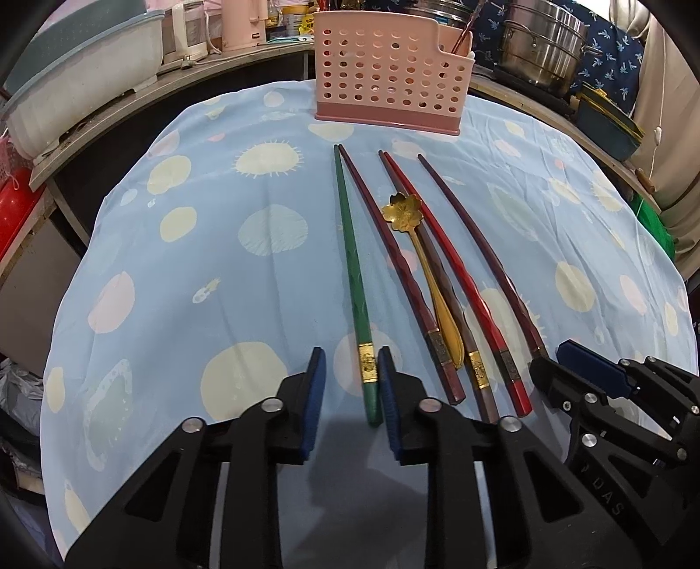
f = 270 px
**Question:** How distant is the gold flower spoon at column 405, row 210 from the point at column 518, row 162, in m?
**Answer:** approximately 0.212 metres

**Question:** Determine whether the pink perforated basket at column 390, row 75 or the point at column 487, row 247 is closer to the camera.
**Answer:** the point at column 487, row 247

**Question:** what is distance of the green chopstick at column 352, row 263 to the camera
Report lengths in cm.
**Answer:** approximately 16.1 centimetres

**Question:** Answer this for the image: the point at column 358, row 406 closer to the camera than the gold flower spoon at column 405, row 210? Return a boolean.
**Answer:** true

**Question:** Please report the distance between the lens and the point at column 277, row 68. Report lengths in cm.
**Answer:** approximately 58.1 centimetres

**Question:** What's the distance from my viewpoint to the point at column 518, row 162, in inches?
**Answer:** approximately 10.2 inches

